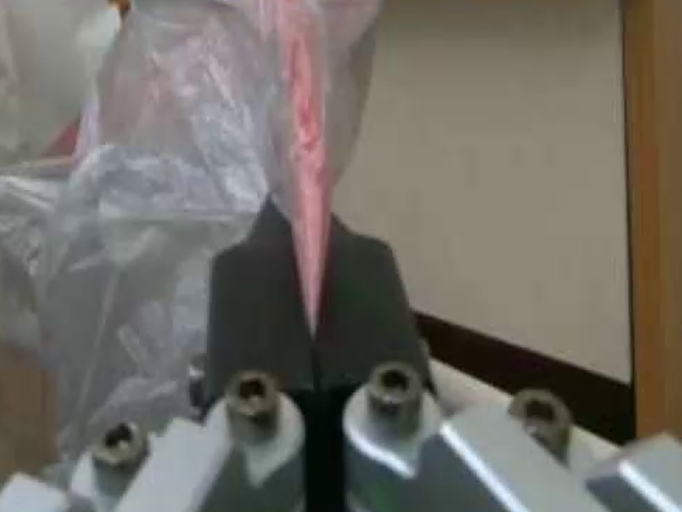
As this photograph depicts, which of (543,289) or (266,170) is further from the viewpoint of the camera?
(543,289)

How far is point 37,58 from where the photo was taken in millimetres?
538

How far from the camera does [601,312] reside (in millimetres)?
346

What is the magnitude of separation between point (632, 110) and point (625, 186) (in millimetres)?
27

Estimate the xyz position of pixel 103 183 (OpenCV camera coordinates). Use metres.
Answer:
(-0.051, -0.012, 0.142)

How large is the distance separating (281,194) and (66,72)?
1.655ft

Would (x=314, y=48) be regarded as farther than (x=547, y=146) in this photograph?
No

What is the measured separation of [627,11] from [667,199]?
67mm

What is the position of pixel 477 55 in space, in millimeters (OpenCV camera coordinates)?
(64, -72, 334)

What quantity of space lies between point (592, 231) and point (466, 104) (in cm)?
7.2

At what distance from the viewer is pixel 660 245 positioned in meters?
0.319

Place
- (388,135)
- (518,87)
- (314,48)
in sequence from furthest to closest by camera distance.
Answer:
(388,135) → (518,87) → (314,48)

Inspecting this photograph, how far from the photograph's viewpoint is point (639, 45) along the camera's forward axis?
28.9 centimetres

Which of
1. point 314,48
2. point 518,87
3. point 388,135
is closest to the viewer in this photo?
point 314,48

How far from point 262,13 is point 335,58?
16mm

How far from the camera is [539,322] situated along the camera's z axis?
1.207ft

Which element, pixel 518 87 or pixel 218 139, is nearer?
pixel 218 139

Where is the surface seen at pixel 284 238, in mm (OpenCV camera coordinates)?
(-10, -2, 121)

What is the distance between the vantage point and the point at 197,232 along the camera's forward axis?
0.136 meters

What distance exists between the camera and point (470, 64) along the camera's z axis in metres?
0.337

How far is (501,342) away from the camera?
0.388m

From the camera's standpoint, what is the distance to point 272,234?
0.398 feet

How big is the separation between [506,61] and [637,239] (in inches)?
3.21
